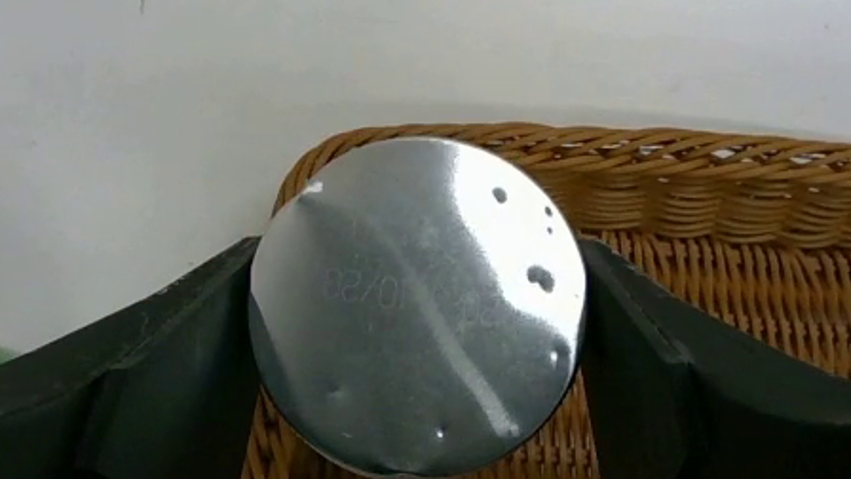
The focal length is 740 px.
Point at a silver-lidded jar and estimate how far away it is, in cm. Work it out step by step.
Pixel: (418, 278)
Opposite edges: (417, 139), (417, 478)
Span in pixels = 478 − 139 = 339 px
True span ≈ 5.1 cm
Depth = focal length × true span / span in pixels = 740 × 5.1 / 339 = 11.1 cm
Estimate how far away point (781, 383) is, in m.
0.075
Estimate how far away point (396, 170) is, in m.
0.117
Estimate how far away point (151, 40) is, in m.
0.342
